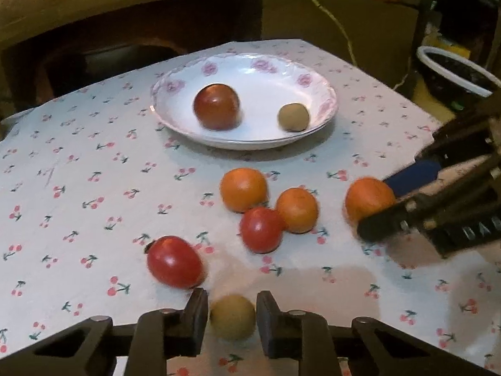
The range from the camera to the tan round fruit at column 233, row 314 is 0.145 m.
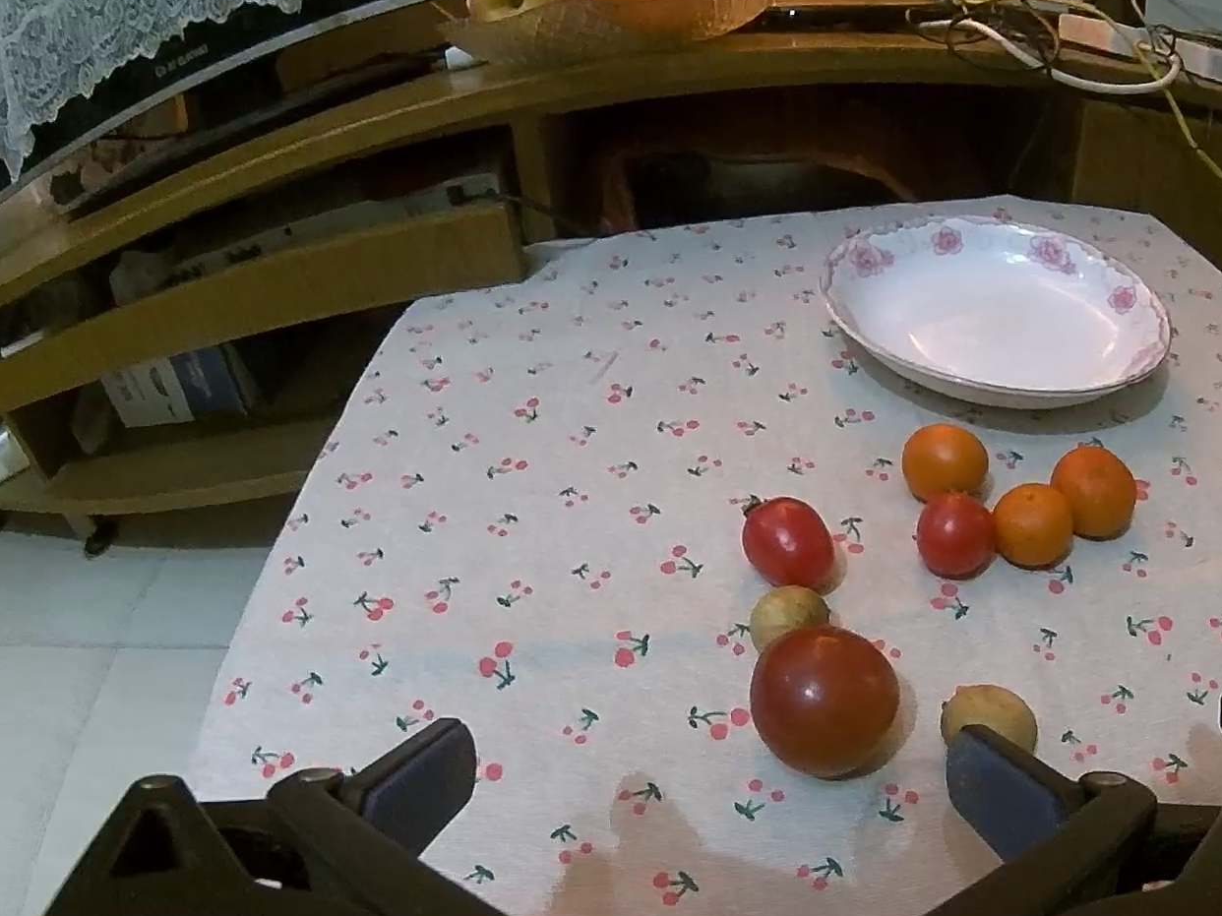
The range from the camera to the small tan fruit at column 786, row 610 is 0.225 m.
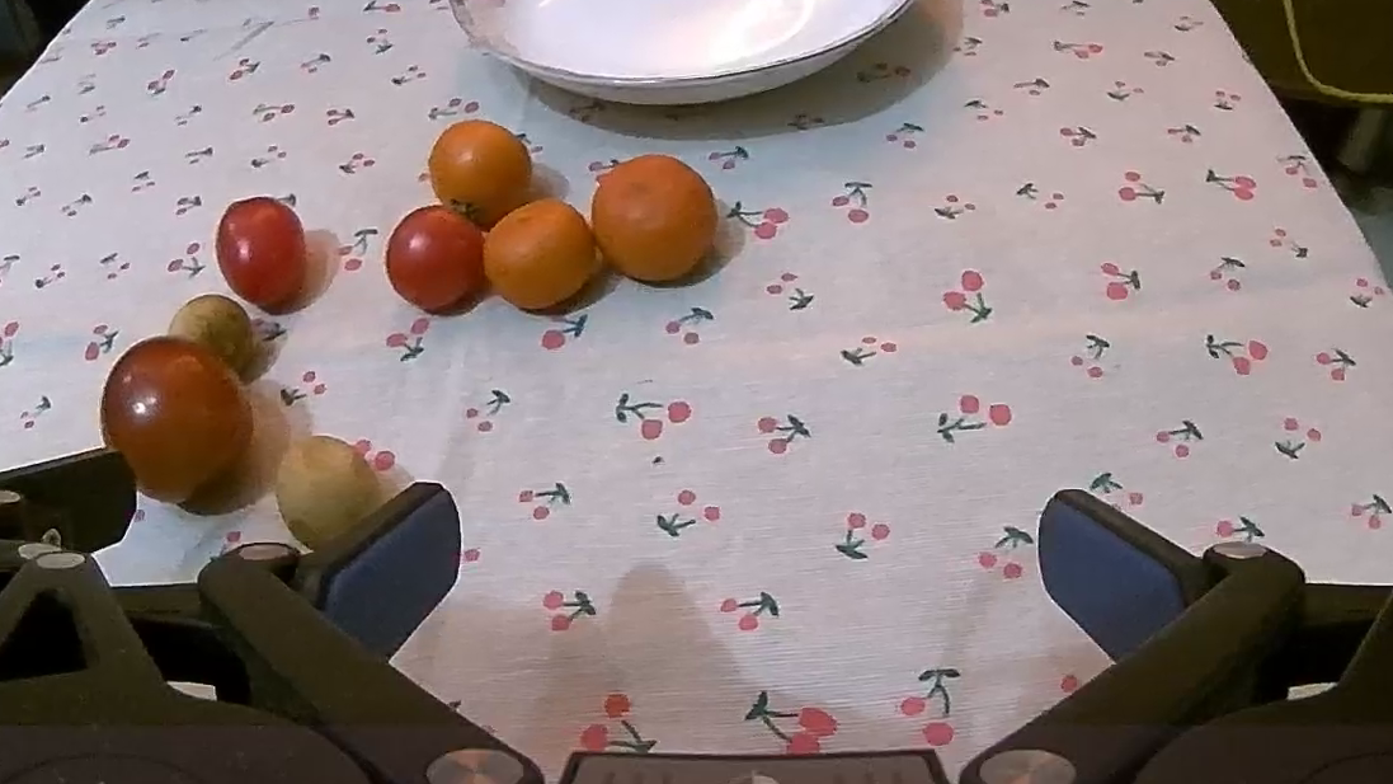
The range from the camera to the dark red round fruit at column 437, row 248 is 0.253 m.
